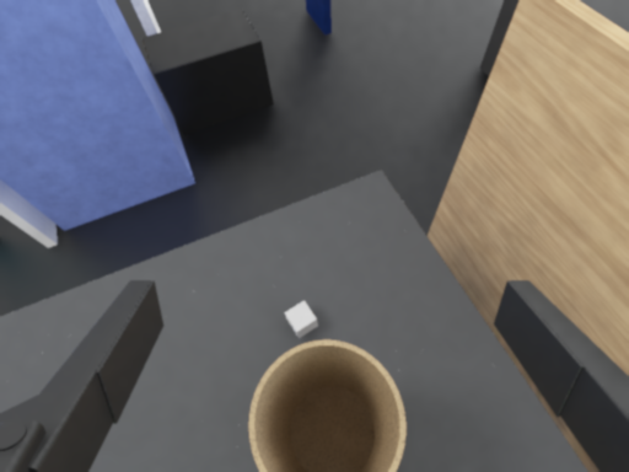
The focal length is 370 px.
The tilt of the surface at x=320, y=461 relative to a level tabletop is 0 degrees.
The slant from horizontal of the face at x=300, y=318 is 1 degree.
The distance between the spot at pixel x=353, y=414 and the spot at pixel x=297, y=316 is 120 mm.
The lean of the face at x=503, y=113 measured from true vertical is 0 degrees.
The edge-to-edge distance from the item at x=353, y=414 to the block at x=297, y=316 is 58 mm.
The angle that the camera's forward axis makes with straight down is 30 degrees.
